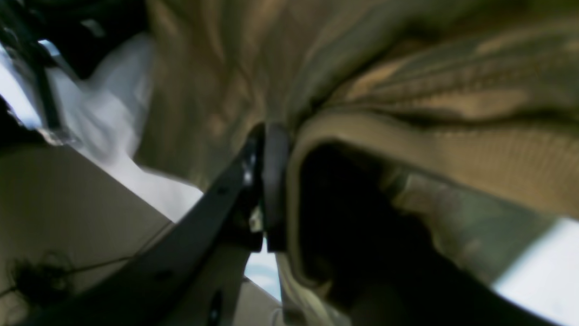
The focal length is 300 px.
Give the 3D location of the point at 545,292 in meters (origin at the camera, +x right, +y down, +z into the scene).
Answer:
(0.147, 0.074, 0.165)

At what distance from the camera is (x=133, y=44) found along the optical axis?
0.767ft

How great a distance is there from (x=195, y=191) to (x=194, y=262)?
19.4 cm

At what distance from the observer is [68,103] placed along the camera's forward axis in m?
0.274

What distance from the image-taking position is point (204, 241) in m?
0.064

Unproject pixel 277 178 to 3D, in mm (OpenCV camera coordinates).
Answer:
(-4, 5, 94)

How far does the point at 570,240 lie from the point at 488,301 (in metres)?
0.162

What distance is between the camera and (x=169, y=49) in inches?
8.00

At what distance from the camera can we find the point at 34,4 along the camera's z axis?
0.556 feet

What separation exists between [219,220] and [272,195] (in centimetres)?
2.6

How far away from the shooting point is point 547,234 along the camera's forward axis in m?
0.159

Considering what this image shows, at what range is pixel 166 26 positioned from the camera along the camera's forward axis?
200 millimetres

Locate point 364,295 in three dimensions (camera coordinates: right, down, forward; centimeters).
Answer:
(1.7, 3.0, 6.7)

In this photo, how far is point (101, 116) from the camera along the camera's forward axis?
264mm

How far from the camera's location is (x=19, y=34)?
0.165 metres
